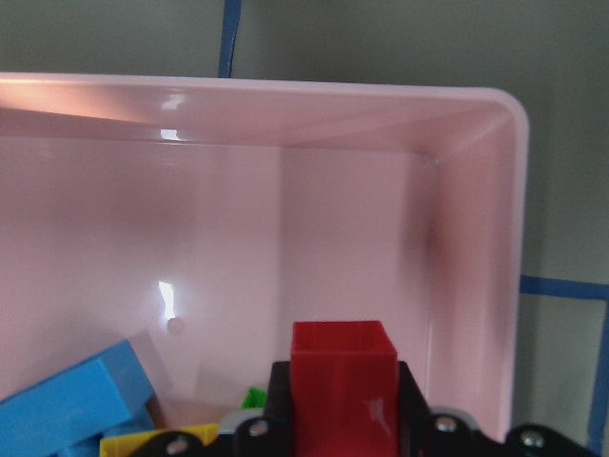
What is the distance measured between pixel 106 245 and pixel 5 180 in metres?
0.07

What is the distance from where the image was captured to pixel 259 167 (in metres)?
0.26

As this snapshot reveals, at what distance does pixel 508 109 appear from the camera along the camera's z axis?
0.546ft

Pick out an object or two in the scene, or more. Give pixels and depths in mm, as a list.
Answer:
- red block (343, 380): 129 mm

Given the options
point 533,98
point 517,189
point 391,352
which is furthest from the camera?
point 533,98

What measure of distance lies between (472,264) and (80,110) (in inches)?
7.91

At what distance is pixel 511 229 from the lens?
17.1 cm

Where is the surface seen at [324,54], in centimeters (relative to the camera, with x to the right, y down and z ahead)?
(0.8, -10.0, 25.9)

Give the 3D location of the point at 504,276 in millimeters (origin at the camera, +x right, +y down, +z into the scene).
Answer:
(77, 20, 174)

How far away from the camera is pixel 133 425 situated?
24.5 cm

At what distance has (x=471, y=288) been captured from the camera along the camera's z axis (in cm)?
20.7

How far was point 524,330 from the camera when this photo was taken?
10.22 inches

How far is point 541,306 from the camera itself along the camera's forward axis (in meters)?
0.26

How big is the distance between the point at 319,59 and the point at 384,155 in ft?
0.23

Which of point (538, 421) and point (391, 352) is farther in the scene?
point (538, 421)

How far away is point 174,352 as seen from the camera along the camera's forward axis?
0.888 ft

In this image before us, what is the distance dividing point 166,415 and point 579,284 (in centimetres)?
26.1
